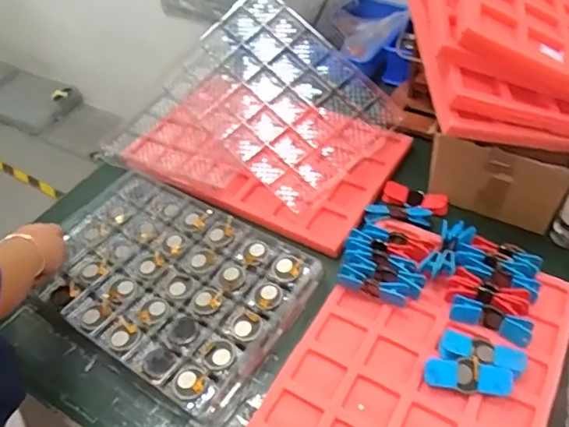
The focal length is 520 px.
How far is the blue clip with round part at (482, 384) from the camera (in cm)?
69.1
